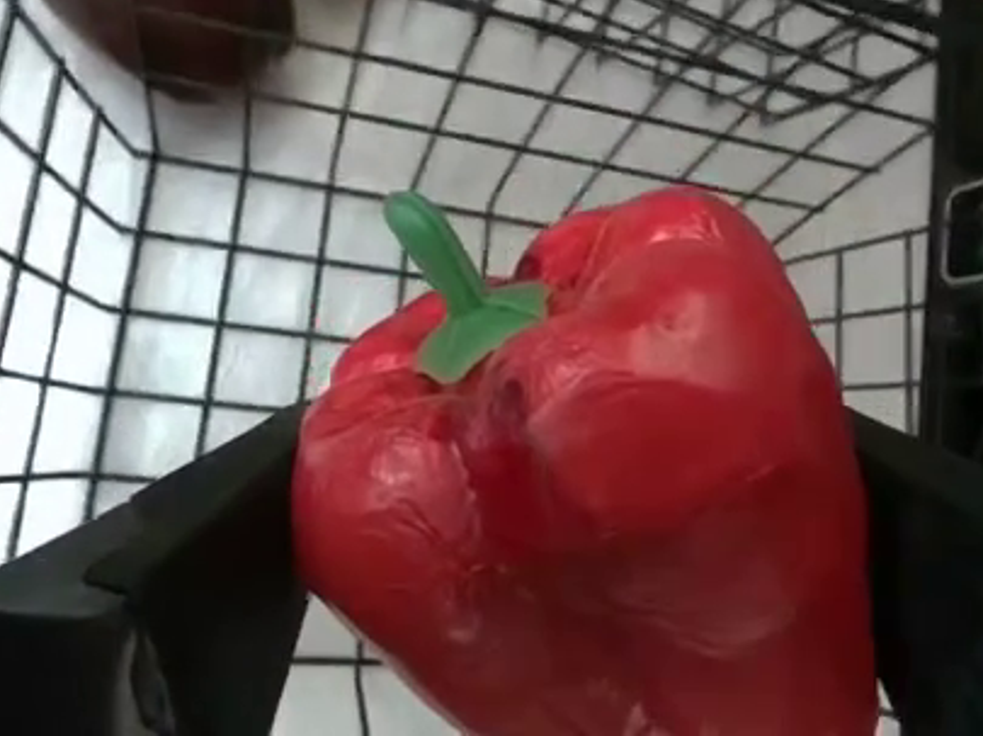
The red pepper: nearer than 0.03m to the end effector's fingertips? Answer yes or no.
No.
